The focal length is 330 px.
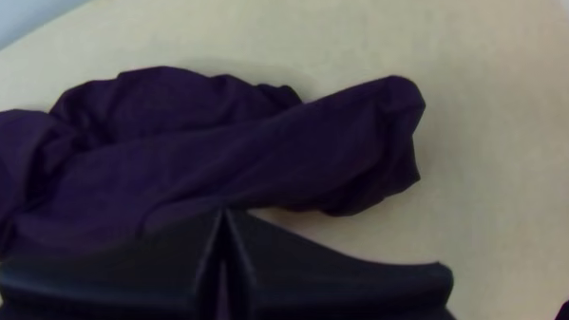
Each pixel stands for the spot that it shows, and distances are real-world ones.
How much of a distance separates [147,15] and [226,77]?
200mm

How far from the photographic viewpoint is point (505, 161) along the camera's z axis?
240 millimetres

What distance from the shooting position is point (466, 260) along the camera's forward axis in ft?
0.748

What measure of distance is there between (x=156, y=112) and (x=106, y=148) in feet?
0.183

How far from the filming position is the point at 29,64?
0.398 metres

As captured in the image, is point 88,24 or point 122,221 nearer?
point 122,221

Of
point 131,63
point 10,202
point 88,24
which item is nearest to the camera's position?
point 10,202

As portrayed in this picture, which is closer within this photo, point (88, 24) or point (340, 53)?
point (340, 53)

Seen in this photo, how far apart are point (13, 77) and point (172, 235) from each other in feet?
1.855

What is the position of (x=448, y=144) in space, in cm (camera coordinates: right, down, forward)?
(14.2, -1.0, 25.5)

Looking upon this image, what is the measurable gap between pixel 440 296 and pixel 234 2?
36.5cm

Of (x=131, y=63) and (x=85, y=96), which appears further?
(x=131, y=63)

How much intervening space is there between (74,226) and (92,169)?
0.189 ft

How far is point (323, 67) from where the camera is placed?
295 mm

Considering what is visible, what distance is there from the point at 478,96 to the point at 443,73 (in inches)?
1.58

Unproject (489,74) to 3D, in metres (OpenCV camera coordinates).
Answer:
(0.201, -0.074, 0.260)

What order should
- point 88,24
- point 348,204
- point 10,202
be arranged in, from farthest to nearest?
point 88,24 → point 10,202 → point 348,204

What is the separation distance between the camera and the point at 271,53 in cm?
31.1

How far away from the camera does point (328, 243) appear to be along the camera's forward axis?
0.255 metres

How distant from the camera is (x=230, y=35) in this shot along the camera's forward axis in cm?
32.6

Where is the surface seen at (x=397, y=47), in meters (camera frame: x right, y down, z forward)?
(0.111, -0.103, 0.286)

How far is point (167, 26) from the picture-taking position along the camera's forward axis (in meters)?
0.349

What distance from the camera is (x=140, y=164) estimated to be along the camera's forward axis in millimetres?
240
